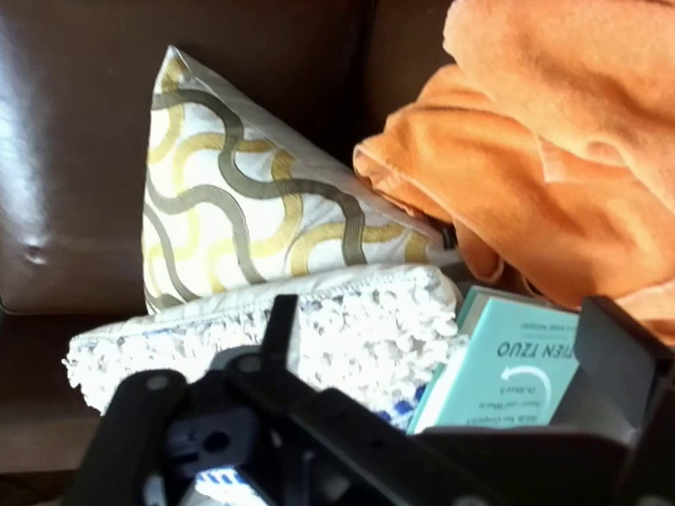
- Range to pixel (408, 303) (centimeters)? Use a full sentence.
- The distance from the camera to pixel (408, 303) is 39.1 centimeters.
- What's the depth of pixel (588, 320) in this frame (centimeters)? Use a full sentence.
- The range from the camera to pixel (588, 320) is 15.2 centimeters.
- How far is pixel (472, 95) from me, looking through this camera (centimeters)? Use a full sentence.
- The distance from the camera to pixel (472, 95) is 46.6 centimeters.
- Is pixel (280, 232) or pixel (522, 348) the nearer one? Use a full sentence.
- Between pixel (280, 232) and pixel (522, 348), the lens is nearest to pixel (522, 348).
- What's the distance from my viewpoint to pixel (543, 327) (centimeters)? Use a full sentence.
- The z-distance from the camera to pixel (543, 327) is 44.6 centimeters.
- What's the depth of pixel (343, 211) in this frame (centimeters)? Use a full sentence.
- The estimated depth of pixel (343, 211) from the camera is 53.3 centimeters.
